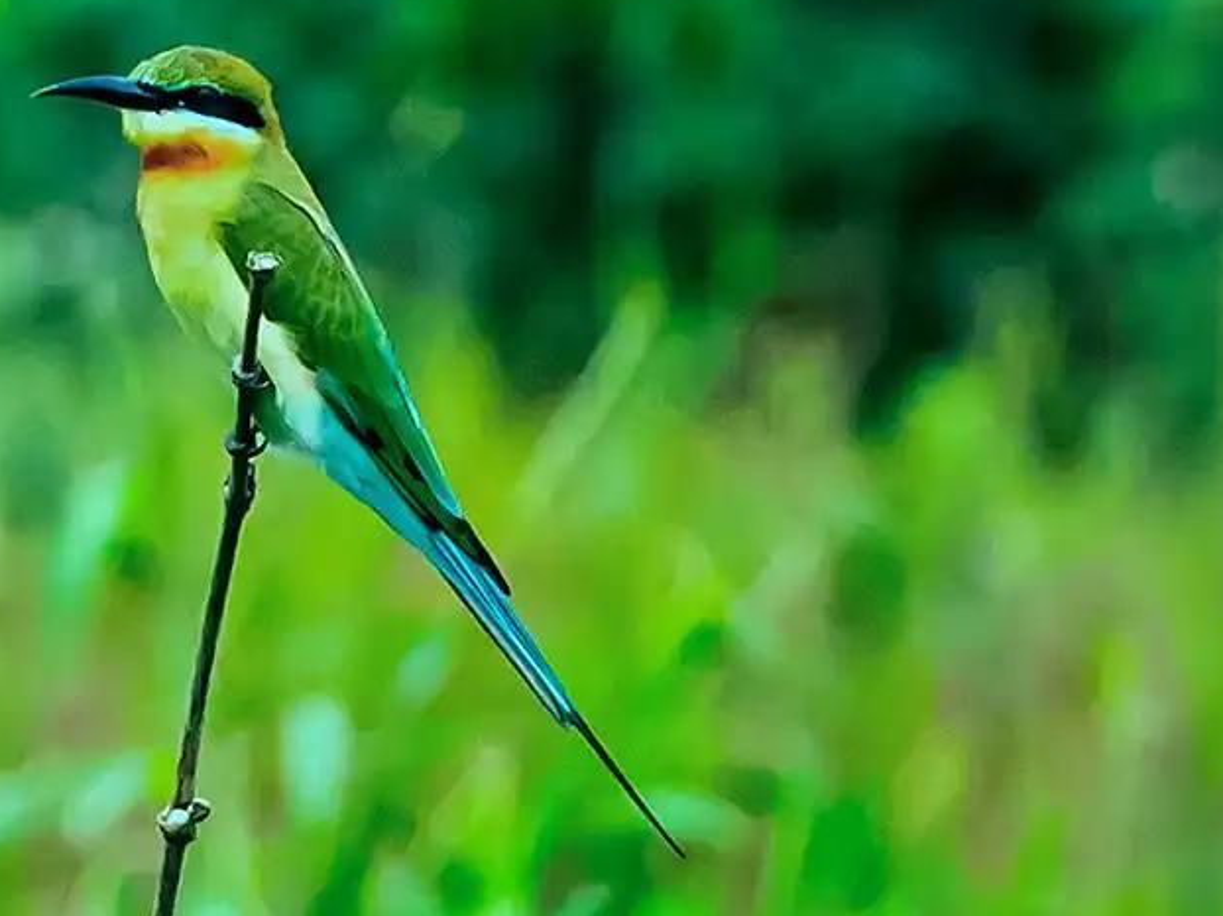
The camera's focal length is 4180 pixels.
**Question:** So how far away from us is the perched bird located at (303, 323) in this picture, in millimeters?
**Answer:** 1119 millimeters

